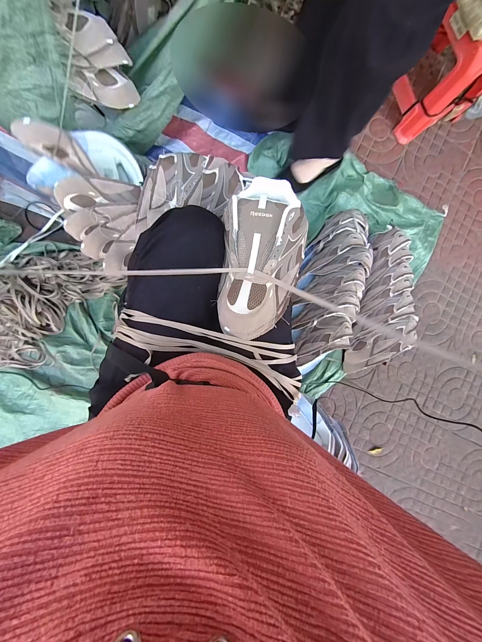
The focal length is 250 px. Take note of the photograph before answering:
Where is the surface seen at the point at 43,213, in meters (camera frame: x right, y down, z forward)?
(-0.573, -0.313, 0.735)

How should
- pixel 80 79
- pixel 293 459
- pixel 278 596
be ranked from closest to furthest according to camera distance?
1. pixel 278 596
2. pixel 293 459
3. pixel 80 79

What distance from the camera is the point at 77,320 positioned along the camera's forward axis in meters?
0.75

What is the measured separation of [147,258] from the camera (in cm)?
41.8

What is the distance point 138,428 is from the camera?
203 millimetres

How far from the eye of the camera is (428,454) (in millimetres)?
970

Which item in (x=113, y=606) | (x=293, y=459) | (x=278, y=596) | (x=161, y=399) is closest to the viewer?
(x=113, y=606)

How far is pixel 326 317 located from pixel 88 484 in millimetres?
689

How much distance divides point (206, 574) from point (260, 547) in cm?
3.9

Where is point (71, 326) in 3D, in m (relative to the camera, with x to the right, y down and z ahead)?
(-0.498, 0.015, 0.746)

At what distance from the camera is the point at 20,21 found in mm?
432

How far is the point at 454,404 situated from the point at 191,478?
1.20m

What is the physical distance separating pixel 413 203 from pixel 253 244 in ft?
2.71

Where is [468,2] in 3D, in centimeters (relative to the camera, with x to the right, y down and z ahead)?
(53.7, -75.5, 60.0)

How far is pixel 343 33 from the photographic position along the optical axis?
423 mm

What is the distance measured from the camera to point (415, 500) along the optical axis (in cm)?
94.8

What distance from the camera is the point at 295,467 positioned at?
0.20 meters

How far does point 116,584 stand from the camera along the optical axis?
0.423 ft

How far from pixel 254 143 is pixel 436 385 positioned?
109.1cm

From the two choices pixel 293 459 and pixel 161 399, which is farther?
pixel 161 399

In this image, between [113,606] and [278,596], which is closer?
[113,606]

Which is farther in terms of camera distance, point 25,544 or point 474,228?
point 474,228

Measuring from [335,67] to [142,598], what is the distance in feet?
2.37
